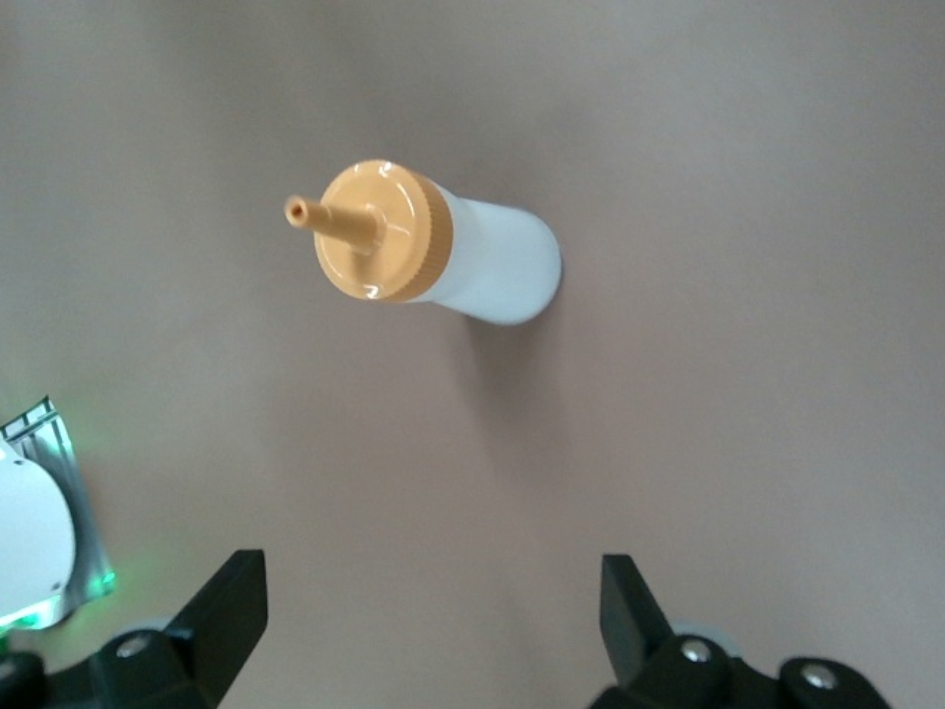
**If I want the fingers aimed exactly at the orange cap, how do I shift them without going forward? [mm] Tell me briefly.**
The offset is 23 mm to the left and 102 mm up.

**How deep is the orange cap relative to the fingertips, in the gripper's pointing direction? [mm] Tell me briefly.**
59 mm along the approach axis.

